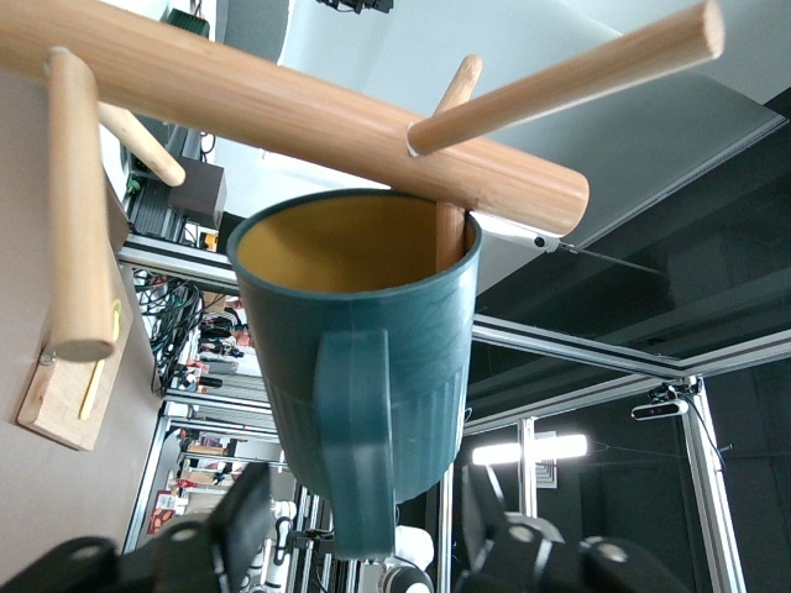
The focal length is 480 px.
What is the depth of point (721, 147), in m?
2.875
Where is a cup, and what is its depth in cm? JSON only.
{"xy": [371, 332], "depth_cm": 12.8}
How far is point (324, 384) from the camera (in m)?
0.122
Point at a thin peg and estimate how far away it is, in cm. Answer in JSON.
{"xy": [494, 111], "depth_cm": 12.7}
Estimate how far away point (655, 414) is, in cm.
103.2
